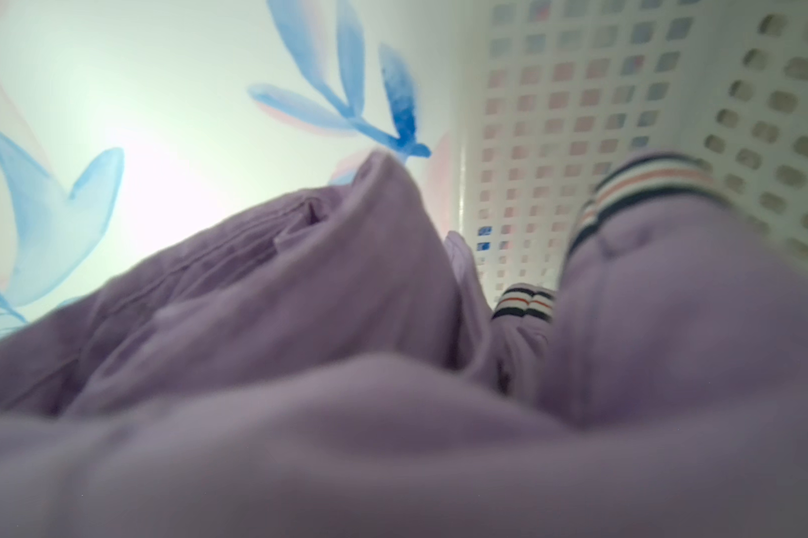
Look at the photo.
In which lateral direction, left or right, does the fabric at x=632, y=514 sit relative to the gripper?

right

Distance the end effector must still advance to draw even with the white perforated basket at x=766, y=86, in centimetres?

about 7.8 centimetres

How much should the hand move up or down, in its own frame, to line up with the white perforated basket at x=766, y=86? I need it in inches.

up by 3.9 inches

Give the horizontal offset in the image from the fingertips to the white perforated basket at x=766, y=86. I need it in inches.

right by 5.0 inches

